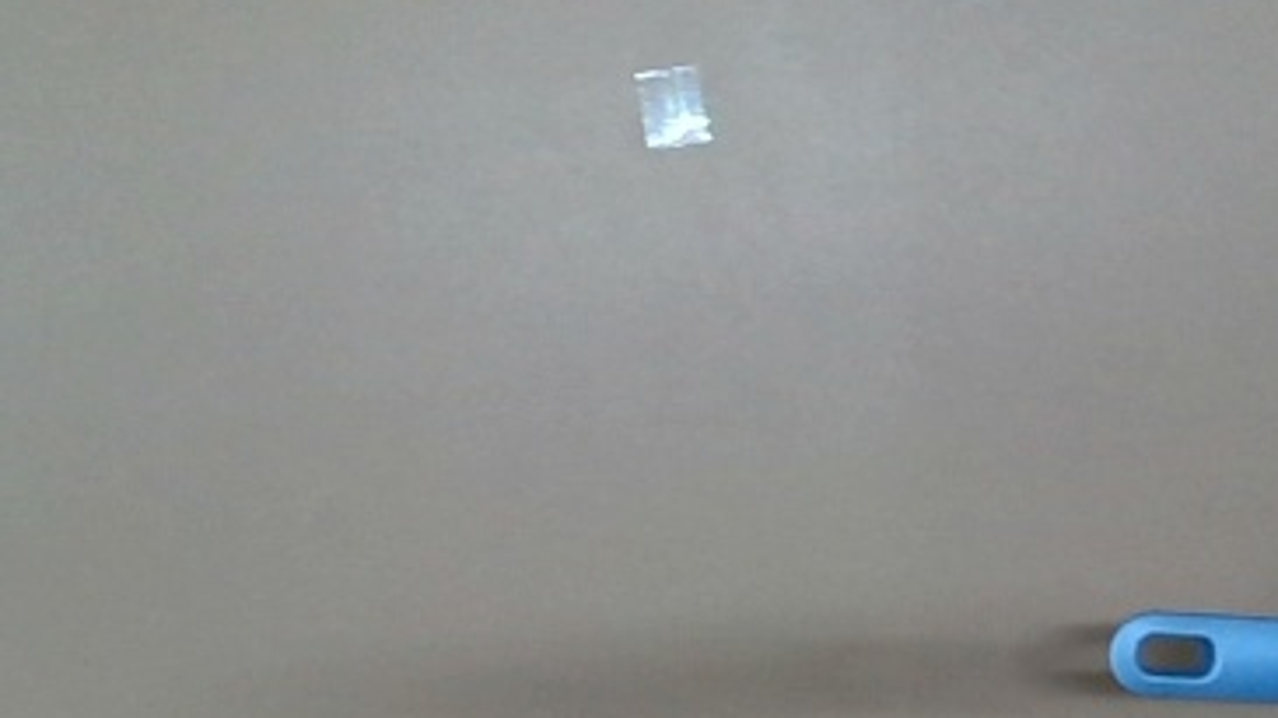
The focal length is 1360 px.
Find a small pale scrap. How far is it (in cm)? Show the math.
Position in the image: (674, 106)
Edge pixels: (665, 66), (681, 149)
Span in pixels = √((681 − 665)² + (149 − 66)²) = 85 px
True span ≈ 3.3 cm
Distance = focal length × true span ÷ span in pixels = 1360 × 3.3 ÷ 85 = 52.8 cm
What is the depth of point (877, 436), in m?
0.563
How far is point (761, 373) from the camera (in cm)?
55.9
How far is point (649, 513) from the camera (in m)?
0.567
